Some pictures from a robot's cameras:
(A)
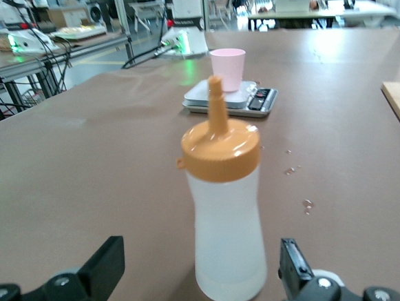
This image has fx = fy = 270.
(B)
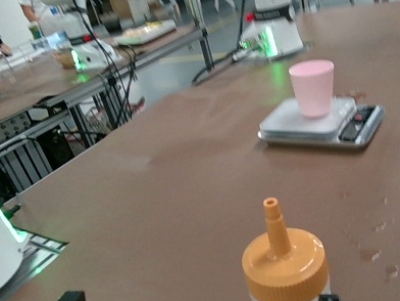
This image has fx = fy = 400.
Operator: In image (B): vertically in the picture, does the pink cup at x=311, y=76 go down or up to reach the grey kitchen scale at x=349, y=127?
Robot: Down.
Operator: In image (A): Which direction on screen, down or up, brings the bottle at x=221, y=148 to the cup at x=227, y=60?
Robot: Up.
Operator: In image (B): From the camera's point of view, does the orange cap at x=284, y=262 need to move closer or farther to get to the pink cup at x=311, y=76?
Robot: Farther.
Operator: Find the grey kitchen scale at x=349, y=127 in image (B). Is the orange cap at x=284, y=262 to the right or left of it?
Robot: Left.
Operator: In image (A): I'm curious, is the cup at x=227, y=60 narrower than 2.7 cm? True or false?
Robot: False.
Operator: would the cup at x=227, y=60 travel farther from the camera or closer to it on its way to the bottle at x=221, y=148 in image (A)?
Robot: Closer.
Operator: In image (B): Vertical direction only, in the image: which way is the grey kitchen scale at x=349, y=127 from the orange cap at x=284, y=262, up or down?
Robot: Up.
